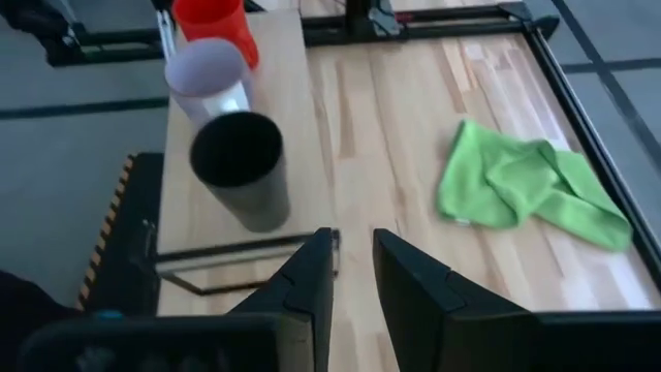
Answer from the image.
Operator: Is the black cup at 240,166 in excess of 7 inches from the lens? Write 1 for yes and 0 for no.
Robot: 1
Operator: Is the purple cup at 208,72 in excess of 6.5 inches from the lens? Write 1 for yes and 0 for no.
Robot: 1
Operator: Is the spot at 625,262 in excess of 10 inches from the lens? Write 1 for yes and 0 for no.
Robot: 1
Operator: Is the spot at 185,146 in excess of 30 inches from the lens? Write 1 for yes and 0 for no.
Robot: 0
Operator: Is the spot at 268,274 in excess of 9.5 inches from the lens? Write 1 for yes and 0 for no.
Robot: 1
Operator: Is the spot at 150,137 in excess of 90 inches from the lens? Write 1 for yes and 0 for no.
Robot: 0
